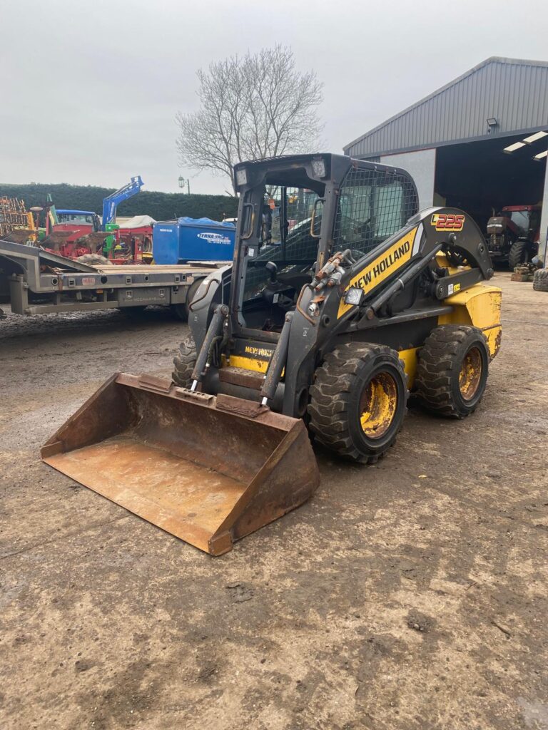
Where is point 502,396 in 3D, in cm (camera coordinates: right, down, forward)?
(240, 33, 603)

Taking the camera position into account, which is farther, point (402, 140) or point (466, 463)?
point (402, 140)

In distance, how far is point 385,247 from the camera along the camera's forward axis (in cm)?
443

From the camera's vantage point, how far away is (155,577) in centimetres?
287

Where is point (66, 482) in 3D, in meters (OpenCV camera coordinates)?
(-1.42, 0.81, 3.94)

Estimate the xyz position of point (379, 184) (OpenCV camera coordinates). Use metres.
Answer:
(0.86, -1.47, 4.71)

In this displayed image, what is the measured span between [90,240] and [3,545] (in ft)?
49.8

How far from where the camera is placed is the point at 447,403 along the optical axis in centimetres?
507

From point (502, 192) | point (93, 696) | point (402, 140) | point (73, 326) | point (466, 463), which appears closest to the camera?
point (93, 696)

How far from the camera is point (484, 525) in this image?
133 inches

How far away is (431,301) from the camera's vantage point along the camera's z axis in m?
5.39

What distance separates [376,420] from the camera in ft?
14.2

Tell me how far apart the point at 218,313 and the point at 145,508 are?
170 cm

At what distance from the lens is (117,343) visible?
906cm

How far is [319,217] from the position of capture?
4879mm

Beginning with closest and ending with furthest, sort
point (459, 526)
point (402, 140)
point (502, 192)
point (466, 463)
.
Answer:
point (459, 526) → point (466, 463) → point (402, 140) → point (502, 192)

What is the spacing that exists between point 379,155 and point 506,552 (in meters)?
21.9

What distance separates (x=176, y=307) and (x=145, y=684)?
898cm

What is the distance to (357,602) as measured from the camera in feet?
8.76

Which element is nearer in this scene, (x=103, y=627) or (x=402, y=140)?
(x=103, y=627)

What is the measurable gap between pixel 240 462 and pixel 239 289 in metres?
1.60

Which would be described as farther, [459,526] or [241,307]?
[241,307]

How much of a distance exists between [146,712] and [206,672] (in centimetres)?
27
